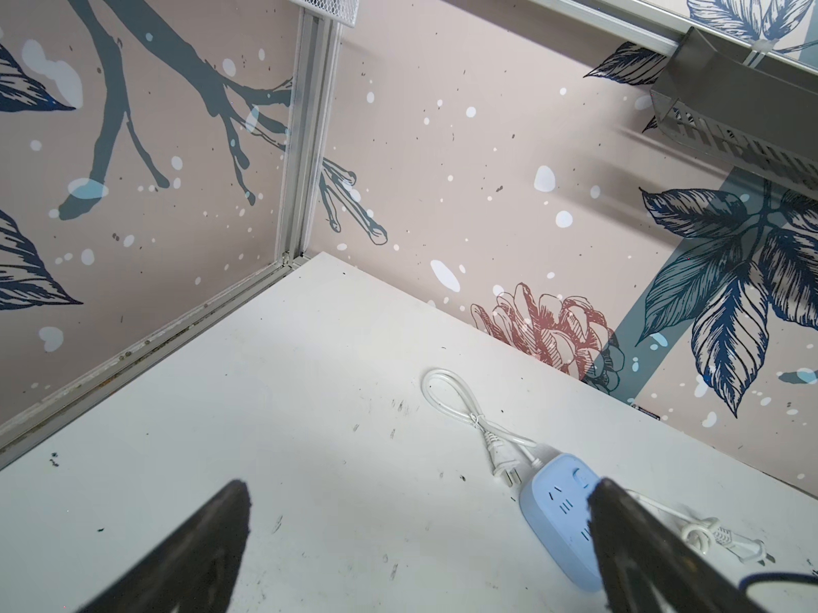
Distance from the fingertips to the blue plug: 12 inches.
